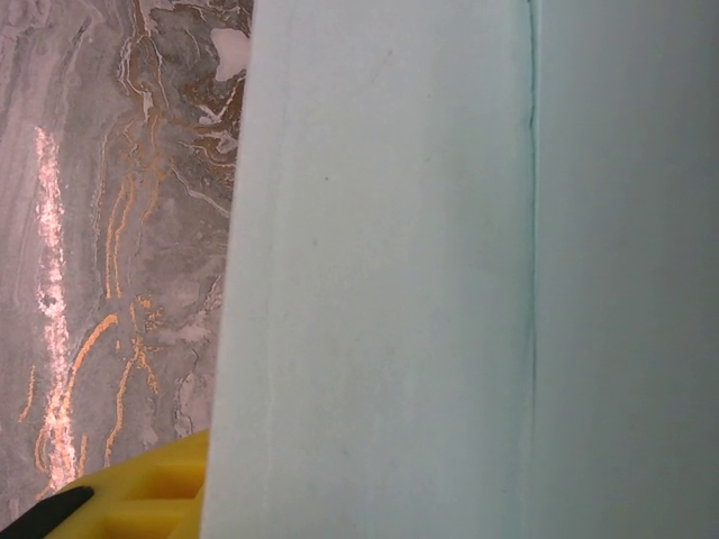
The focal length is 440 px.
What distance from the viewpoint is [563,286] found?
0.173ft

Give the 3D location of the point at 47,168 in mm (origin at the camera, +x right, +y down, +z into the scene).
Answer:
(-110, -36, 153)

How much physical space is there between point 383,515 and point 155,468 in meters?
0.04

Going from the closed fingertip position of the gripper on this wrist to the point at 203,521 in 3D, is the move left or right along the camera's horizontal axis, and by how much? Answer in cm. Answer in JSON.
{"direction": "left", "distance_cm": 1.9}

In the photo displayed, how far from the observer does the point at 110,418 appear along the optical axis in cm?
14.4

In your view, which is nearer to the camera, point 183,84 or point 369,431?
point 369,431

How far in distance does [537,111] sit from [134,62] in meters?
0.16

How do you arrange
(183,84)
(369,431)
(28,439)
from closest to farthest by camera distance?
(369,431), (28,439), (183,84)

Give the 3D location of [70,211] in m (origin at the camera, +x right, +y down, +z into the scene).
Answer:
(-0.101, -0.020, 0.151)

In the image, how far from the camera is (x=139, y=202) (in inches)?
6.06

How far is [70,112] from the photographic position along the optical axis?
0.16 m

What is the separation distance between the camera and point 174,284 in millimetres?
151

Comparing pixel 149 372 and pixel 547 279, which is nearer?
pixel 547 279

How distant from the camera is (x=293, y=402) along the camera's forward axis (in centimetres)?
5.1

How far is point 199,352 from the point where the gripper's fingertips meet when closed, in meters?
0.08

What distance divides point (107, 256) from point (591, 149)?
0.496 feet

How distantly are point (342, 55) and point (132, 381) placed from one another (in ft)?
0.43

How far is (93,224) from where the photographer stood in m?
0.15

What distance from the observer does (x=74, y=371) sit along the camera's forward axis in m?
0.14

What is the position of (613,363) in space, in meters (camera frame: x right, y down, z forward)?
(0.030, 0.011, 0.052)

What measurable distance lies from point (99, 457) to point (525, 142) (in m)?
0.16

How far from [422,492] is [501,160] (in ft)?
0.14

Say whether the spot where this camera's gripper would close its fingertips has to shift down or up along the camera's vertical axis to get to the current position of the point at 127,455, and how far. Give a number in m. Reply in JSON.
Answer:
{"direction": "down", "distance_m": 0.025}

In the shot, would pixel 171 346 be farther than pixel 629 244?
Yes

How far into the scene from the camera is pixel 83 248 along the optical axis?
0.492 feet

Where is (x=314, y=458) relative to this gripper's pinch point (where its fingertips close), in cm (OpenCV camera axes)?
(-0.6, -1.4, -4.3)

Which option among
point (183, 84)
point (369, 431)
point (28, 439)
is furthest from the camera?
point (183, 84)
